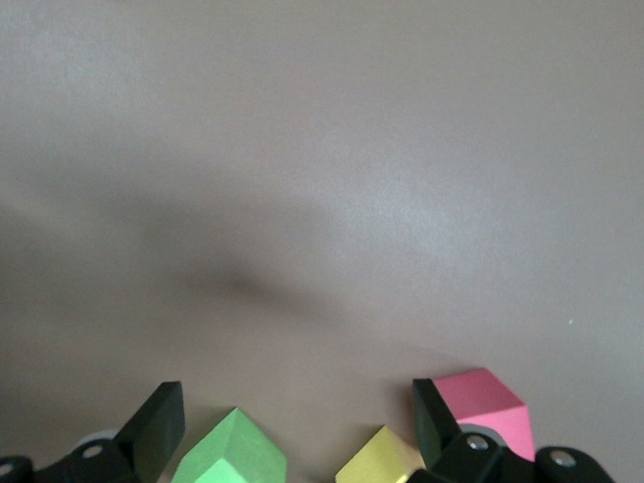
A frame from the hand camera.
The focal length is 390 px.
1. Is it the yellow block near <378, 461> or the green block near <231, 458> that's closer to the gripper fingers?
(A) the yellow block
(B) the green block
(B) the green block
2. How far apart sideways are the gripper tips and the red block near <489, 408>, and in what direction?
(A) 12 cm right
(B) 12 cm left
(A) 12 cm right
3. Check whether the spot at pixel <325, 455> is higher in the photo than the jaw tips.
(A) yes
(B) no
(B) no
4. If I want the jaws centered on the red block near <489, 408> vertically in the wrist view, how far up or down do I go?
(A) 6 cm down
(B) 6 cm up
(A) 6 cm down
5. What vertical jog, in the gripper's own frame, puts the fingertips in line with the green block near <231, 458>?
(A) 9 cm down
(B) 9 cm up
(A) 9 cm down
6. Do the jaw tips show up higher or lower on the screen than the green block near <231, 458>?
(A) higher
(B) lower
(A) higher
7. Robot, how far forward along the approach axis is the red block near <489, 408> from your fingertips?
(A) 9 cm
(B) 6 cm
(A) 9 cm
